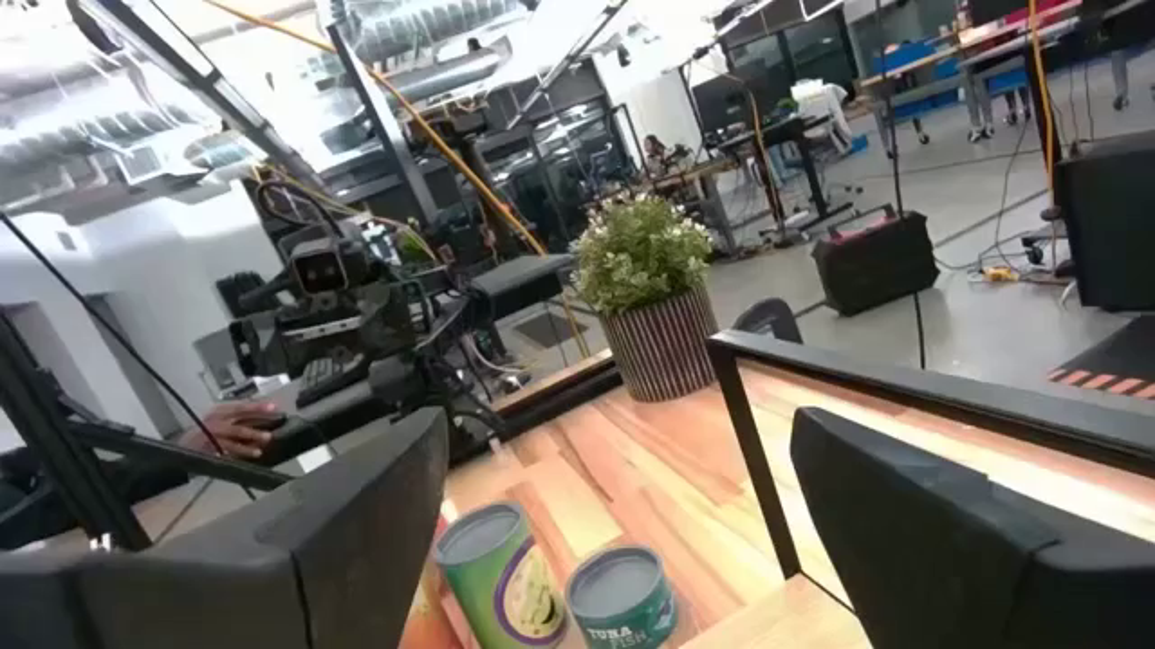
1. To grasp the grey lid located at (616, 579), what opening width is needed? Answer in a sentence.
Width-wise, the grey lid located at (616, 579) comes in at 6.3 cm.
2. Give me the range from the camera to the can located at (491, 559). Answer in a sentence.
The image puts the can located at (491, 559) at a depth of 35.5 cm.
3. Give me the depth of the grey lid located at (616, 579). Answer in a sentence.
From where the picture was taken, the grey lid located at (616, 579) is about 37.2 cm away.
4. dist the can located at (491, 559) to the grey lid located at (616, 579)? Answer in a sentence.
The estimated distance from the grey lid located at (616, 579) to the can located at (491, 559) is 8.1 cm.
